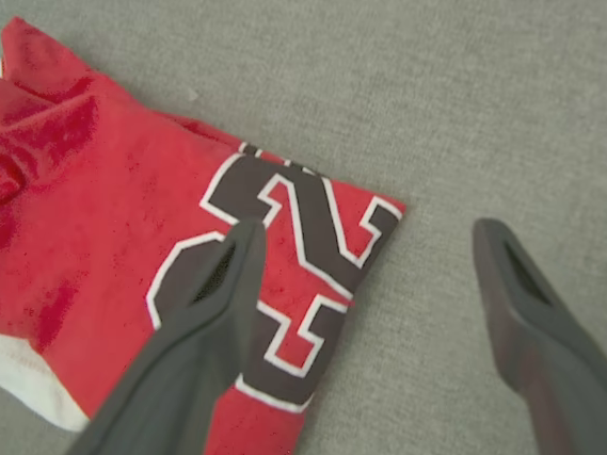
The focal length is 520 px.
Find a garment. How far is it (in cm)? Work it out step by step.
Position in the image: (108, 253)
Opposite edges: (38, 413), (181, 117)
Size in the image = √((181 - 38)² + (413 - 117)²) = 329 px
Actual size ≈ 14.7 cm
Depth = focal length × actual size / size in the image = 520 × 14.7 / 329 = 23.2 cm
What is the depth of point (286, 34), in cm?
24.9
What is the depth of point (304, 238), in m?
0.196
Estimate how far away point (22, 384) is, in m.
0.232
